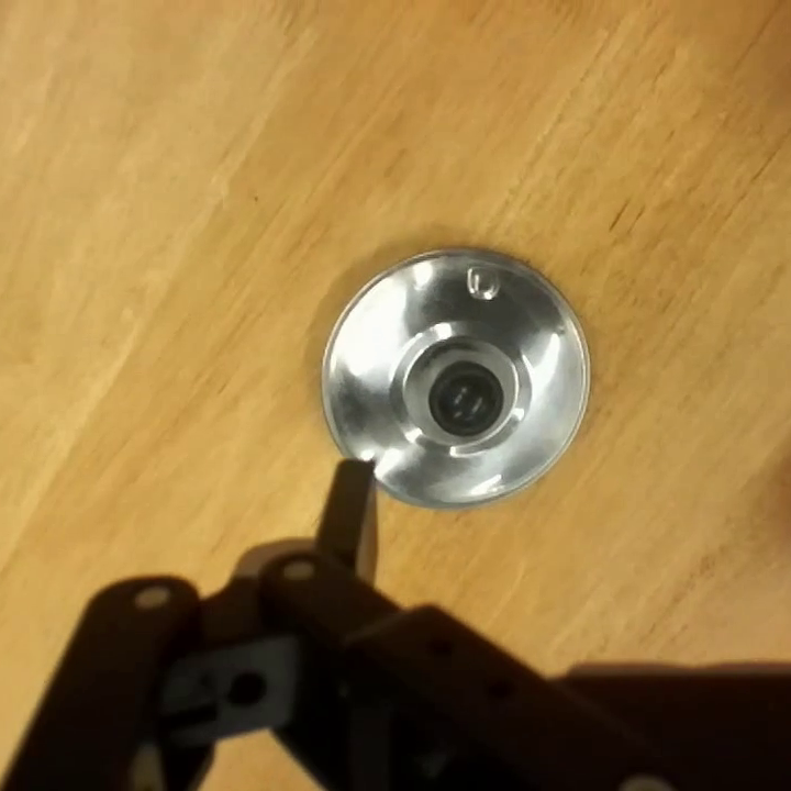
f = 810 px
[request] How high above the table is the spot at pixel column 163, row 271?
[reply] 0.0 centimetres
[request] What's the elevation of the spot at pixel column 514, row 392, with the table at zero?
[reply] 1.7 centimetres
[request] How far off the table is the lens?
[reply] 27.8 centimetres
